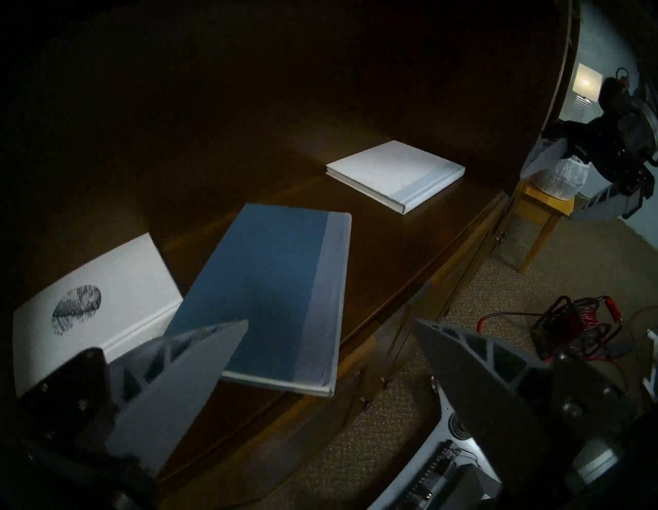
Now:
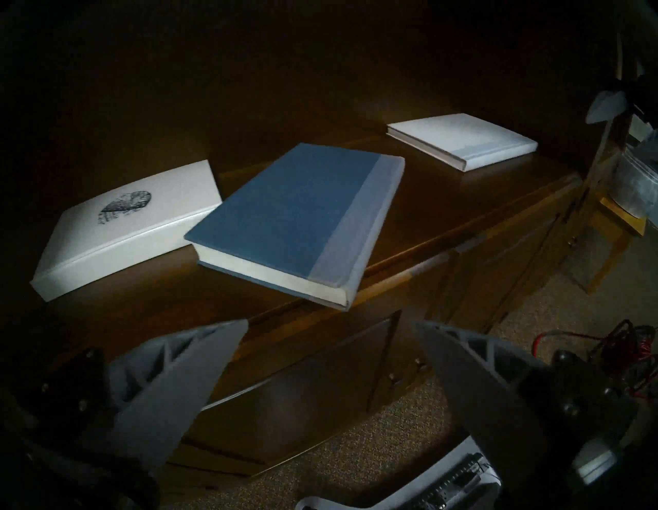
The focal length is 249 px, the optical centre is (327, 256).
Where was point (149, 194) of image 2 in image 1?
[98, 291]
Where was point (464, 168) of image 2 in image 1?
[403, 211]
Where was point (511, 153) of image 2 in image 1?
[443, 184]
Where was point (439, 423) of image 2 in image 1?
[408, 418]
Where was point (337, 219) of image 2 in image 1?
[305, 305]
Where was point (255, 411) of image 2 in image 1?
[255, 477]
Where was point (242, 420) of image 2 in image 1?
[244, 486]
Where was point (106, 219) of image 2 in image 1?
[62, 328]
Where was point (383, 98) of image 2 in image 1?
[320, 141]
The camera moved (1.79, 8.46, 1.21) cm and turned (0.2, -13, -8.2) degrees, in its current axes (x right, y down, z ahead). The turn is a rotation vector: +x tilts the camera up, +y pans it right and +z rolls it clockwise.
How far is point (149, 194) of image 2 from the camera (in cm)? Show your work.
Same point in image 1: (98, 291)
Lens distortion: too large to triangulate
Depth by eye ≈ 29.2 cm
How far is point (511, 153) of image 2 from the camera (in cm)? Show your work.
Same point in image 1: (443, 184)
Lens distortion: too large to triangulate
Depth by eye ≈ 39.5 cm
